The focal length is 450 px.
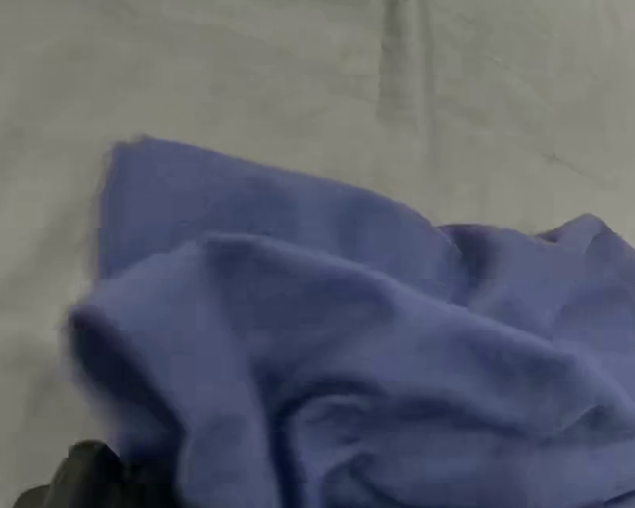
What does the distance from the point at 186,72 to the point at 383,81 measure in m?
0.078

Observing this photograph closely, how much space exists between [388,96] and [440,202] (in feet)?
0.156

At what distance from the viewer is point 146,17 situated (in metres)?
0.126

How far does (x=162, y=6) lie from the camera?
12.9 centimetres

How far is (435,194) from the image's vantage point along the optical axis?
0.566ft

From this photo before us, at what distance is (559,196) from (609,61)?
185 mm

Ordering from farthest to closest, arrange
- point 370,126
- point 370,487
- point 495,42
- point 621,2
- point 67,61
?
point 621,2 > point 495,42 > point 370,126 > point 67,61 > point 370,487

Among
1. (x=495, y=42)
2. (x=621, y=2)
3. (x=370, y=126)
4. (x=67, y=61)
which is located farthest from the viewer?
(x=621, y=2)

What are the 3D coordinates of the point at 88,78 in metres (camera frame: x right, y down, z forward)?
(-0.069, -0.047, 0.117)

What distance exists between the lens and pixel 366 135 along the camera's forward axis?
0.161 metres

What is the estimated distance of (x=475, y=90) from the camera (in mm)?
196

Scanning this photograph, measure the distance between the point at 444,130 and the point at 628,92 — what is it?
0.837 feet

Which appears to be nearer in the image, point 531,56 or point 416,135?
point 416,135

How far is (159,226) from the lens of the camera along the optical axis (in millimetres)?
81

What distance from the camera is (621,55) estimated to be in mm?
315

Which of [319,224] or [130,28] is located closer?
[319,224]

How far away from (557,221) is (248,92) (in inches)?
6.61

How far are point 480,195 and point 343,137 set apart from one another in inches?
2.76

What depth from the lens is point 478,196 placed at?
0.607ft

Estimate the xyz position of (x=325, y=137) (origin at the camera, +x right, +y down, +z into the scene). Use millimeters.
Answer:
(2, -40, 153)

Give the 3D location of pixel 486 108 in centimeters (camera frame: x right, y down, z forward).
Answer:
(7.8, -7.1, 19.8)

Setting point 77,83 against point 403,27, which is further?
point 403,27

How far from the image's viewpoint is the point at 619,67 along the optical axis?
0.305 m
